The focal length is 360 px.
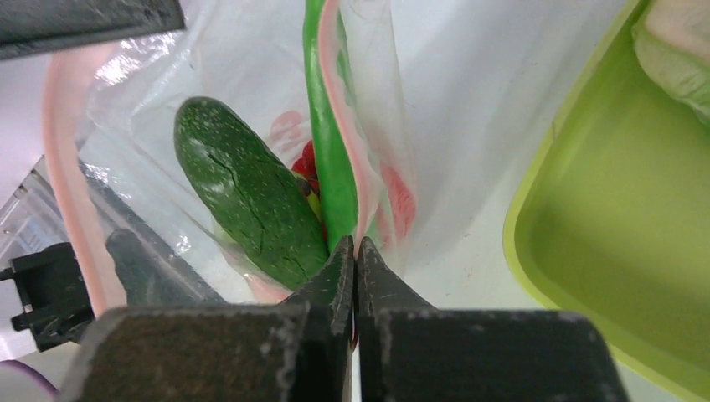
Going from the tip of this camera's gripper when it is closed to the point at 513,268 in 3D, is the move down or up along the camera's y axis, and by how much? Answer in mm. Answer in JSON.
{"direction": "down", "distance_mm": 34}

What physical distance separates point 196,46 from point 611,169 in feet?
1.793

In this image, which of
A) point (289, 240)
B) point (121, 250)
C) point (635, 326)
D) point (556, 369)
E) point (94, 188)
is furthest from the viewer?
point (94, 188)

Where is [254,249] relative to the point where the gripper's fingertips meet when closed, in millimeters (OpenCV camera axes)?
(-48, 5, 19)

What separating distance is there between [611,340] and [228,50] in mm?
545

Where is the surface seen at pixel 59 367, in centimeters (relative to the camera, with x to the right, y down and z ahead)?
(-37.3, 20.5, 44.5)

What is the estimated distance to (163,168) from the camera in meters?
0.484

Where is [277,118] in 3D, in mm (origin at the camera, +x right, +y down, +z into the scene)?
(-102, -106, 455)

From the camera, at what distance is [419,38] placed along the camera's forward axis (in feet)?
1.420

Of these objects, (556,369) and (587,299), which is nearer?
(556,369)

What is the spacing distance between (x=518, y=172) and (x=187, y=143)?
32.3 cm

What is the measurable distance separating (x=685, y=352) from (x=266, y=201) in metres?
0.364

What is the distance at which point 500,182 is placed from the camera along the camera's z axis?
0.371 metres

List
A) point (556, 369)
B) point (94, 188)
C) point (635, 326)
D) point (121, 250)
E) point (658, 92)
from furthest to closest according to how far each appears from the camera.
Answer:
1. point (94, 188)
2. point (121, 250)
3. point (658, 92)
4. point (635, 326)
5. point (556, 369)

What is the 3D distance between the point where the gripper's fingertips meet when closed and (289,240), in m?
0.037

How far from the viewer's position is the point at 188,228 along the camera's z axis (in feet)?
1.485

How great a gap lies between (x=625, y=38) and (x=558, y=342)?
402 mm

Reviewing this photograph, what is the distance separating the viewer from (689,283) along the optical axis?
0.310 metres

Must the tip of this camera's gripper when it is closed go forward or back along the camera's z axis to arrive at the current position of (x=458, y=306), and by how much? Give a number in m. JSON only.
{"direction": "forward", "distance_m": 0.204}

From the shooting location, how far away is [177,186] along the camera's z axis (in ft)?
1.547

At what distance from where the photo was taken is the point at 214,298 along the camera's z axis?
421mm

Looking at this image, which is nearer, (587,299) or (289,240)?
(289,240)

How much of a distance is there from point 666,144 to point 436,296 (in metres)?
0.263

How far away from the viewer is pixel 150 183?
484 mm

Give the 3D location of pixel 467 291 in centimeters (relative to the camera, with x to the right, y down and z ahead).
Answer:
(10.8, 8.7, 35.5)

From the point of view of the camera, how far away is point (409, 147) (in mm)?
395
